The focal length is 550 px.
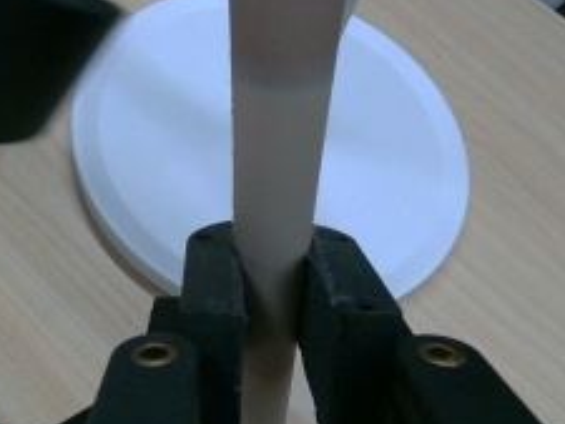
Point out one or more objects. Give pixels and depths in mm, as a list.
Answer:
- spatula handle (279,124): 67 mm

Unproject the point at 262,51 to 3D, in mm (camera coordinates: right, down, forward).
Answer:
(-2, -18, 63)

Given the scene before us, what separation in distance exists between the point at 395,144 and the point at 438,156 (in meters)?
0.025

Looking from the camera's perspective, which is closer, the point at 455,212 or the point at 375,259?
the point at 375,259

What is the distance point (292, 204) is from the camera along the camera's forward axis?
0.075 meters

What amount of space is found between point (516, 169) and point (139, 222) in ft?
0.725

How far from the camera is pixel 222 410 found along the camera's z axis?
7.1 centimetres

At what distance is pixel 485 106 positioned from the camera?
354 mm

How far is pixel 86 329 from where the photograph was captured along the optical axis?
0.221 meters

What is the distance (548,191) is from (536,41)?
0.421 ft

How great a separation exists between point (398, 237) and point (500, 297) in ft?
0.206

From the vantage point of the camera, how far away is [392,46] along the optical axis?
341 mm

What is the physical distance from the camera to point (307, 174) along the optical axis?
0.074m

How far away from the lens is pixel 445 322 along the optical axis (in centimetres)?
27.0

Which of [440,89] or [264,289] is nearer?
[264,289]

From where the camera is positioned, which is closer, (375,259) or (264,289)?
(264,289)

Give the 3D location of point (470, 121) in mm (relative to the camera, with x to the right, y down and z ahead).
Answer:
(111, -54, 343)

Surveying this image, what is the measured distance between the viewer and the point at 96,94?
0.268 metres
